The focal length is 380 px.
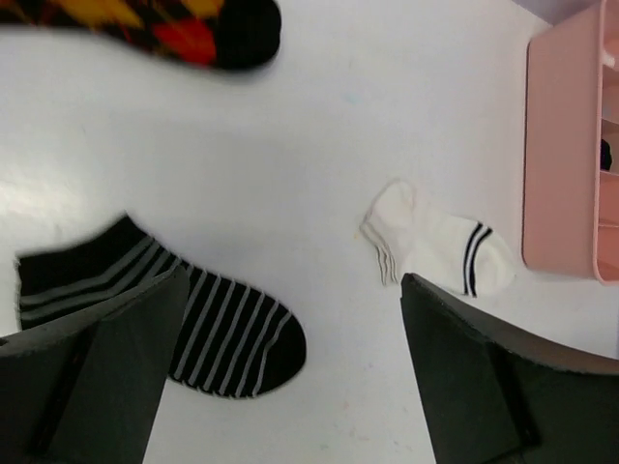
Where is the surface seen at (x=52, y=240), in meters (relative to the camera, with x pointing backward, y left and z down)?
(-0.230, 0.157, 0.004)

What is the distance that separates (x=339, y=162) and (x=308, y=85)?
6.9 cm

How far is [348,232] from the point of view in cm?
33.4

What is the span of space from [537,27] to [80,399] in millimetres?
582

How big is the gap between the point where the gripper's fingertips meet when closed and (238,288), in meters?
0.145

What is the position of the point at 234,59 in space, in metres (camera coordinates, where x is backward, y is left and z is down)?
(-0.263, 0.051, -0.122)

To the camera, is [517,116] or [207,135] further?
[517,116]

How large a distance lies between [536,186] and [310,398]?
347 millimetres

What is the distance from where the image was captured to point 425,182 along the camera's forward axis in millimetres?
376

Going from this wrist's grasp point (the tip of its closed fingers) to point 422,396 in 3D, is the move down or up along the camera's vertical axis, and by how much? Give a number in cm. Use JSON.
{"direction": "down", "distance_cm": 3.4}

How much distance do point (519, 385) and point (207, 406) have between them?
26.0 centimetres

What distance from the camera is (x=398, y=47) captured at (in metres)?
0.358

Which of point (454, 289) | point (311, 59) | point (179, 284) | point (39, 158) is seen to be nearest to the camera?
point (179, 284)

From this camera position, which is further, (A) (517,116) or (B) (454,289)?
(A) (517,116)

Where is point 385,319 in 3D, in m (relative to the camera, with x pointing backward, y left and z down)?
(-0.354, -0.072, 0.080)

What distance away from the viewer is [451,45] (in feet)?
1.285

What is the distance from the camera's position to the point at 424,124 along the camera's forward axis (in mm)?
374

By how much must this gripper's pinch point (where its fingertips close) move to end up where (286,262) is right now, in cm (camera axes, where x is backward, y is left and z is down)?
(-15.6, 1.1, 0.5)

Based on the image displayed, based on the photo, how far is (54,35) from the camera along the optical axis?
0.229 meters

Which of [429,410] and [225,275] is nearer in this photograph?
[429,410]

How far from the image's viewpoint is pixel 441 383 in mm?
102

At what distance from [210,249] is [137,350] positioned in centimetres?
17.2

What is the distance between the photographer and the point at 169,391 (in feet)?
0.866

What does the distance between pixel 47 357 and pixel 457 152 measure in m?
0.403

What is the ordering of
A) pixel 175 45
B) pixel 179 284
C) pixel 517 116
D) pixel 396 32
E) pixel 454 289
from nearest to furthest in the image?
pixel 179 284 → pixel 175 45 → pixel 396 32 → pixel 454 289 → pixel 517 116

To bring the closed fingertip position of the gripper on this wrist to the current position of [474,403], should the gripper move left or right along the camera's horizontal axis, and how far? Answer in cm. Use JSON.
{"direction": "right", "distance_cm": 4.2}

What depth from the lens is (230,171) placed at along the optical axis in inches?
11.13
